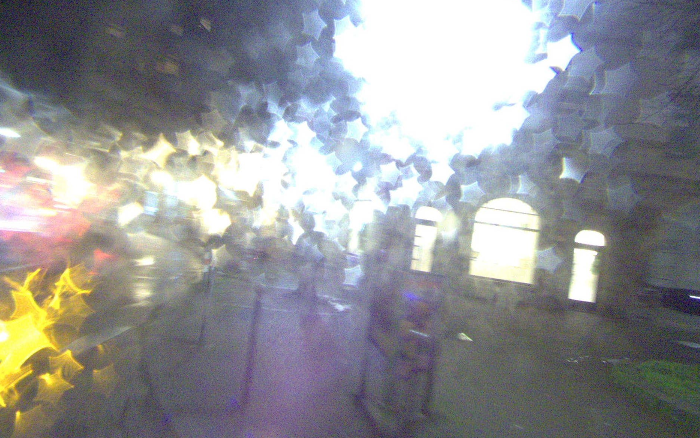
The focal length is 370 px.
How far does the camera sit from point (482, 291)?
1234cm

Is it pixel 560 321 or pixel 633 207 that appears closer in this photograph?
pixel 560 321

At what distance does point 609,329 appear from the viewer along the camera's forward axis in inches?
380

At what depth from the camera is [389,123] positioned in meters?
2.80

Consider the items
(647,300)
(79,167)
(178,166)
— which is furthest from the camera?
(79,167)

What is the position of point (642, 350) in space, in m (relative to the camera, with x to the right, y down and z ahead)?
(6.12, 2.64, 7.59)

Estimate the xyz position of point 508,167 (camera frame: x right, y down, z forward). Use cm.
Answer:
(533, -166, 1239)

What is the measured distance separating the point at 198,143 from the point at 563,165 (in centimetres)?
2612

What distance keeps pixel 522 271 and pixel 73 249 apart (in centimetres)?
1525

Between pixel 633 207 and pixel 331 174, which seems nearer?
pixel 331 174

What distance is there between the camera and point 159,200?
31.3m

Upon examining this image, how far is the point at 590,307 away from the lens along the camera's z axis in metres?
12.4

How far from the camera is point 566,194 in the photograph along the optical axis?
40.5 ft

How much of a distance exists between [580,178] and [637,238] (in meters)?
2.63

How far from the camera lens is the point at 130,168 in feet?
108

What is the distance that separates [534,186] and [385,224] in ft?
16.9

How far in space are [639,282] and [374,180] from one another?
9084 mm

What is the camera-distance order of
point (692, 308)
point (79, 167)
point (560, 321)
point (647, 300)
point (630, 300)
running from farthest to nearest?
point (79, 167) → point (692, 308) → point (647, 300) → point (630, 300) → point (560, 321)

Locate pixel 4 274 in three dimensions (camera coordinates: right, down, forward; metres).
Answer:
(-8.60, 1.33, 9.27)

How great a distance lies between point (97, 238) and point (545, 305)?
1618 cm

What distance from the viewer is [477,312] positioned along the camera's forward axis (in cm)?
954

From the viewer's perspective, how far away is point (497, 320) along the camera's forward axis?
28.6 feet

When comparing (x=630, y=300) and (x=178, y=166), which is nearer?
(x=630, y=300)
